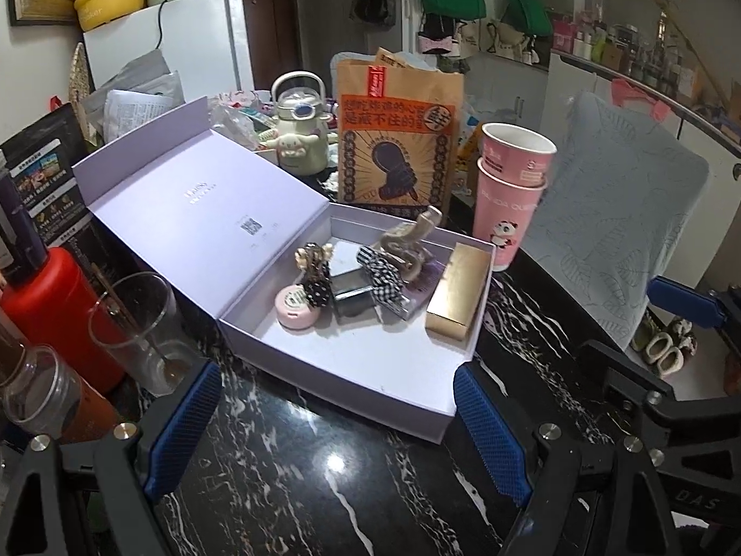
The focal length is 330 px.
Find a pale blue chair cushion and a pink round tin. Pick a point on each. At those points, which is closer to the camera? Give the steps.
Pale blue chair cushion: at (614, 230), depth: about 61.3 cm
Pink round tin: at (295, 308), depth: about 34.3 cm
Depths: 34.3 < 61.3
Closer to the camera: pink round tin
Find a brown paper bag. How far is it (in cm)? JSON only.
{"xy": [397, 150], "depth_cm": 38.5}
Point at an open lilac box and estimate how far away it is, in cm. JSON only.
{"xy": [352, 383], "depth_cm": 24.6}
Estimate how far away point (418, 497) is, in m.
0.218
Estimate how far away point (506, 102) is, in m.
1.860
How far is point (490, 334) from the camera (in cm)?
33.2
